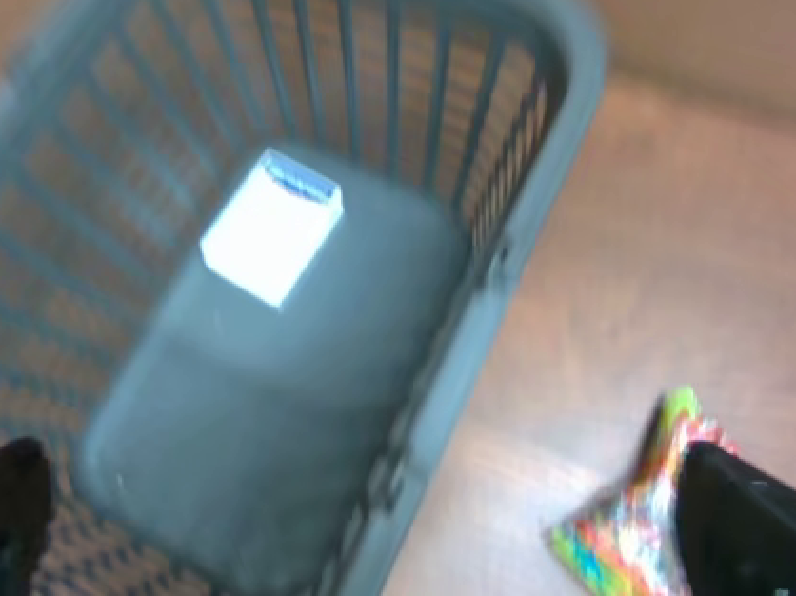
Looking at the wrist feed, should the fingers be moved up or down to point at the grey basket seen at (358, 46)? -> Go up.
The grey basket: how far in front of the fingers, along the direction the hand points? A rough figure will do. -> Approx. 353mm.
